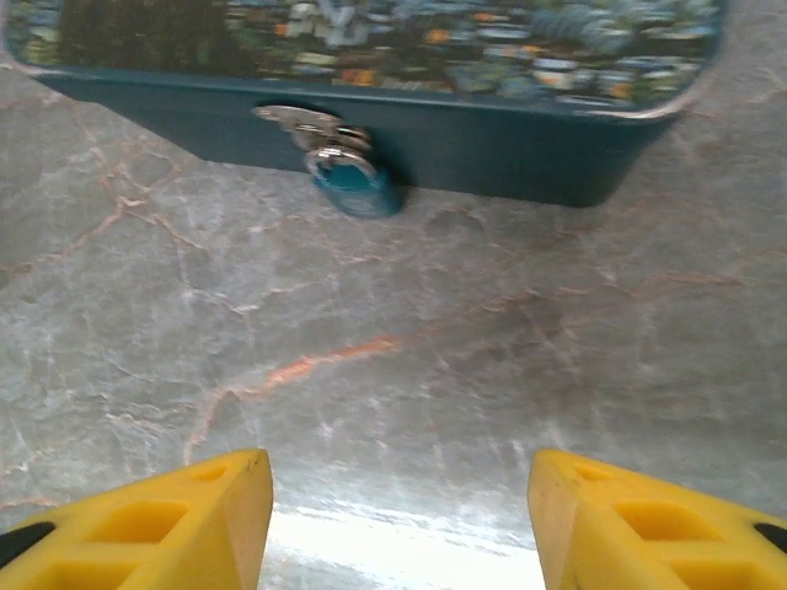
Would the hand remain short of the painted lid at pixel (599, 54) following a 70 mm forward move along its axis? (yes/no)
No

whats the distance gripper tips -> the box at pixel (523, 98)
approx 3.0 in

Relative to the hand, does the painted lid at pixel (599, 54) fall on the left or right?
Easy: right.

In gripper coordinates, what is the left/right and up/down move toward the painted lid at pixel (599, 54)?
Go 1.5 in right and 2.9 in up.

